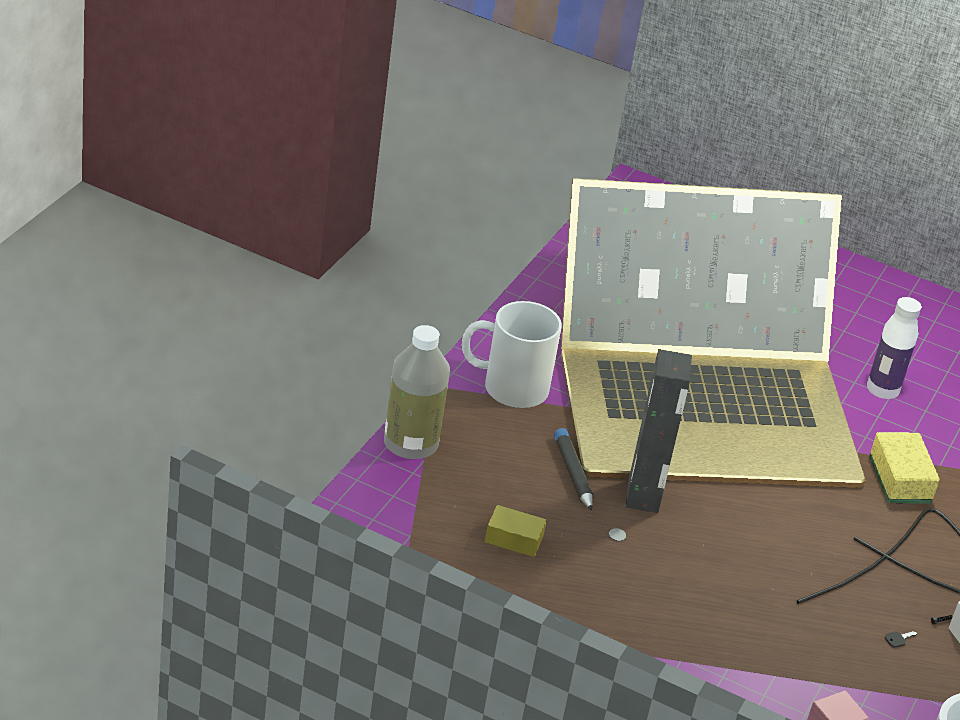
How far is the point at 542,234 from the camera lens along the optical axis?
4.06 metres

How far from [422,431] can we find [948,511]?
64.4 centimetres

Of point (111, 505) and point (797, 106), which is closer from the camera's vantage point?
point (797, 106)

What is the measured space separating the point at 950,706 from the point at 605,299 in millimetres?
721

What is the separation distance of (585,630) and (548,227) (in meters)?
2.16

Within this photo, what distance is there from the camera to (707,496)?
257.3 centimetres

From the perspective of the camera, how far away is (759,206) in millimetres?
2756

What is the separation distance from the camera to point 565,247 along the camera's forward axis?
2938 mm

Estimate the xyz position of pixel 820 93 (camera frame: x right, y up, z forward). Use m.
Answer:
(0.458, 0.359, 2.911)

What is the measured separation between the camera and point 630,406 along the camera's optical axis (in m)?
2.67

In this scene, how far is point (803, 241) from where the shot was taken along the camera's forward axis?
109.04 inches

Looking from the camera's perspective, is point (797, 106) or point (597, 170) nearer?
point (797, 106)

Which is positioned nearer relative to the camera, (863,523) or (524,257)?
(863,523)

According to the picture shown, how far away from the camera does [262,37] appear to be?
142.68 inches

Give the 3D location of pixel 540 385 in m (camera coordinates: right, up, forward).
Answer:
(0.074, -0.031, 2.647)

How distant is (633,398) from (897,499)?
343mm

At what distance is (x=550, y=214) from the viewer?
13.493ft
